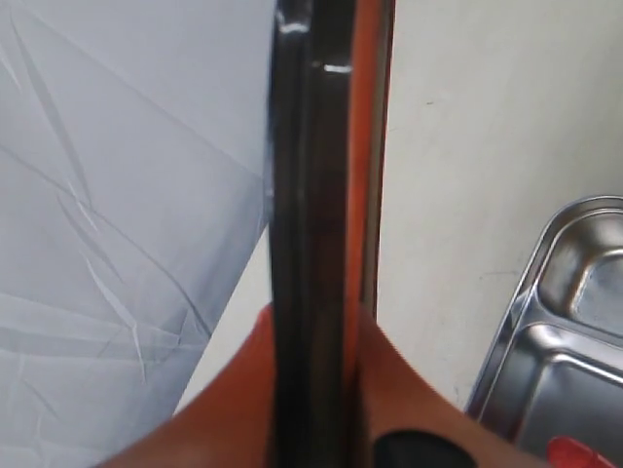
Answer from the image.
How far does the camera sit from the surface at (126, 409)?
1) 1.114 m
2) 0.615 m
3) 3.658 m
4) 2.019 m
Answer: 2
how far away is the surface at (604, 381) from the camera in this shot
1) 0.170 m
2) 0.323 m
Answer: 2
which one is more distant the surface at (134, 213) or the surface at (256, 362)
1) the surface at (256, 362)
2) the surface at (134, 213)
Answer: 2
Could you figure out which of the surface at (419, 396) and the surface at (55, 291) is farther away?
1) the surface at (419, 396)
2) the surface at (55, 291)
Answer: 2
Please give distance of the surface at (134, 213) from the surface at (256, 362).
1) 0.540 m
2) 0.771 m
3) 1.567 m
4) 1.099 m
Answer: 1
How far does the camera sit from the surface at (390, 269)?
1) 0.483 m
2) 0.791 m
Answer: 1
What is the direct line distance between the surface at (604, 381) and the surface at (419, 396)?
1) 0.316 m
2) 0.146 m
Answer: 1
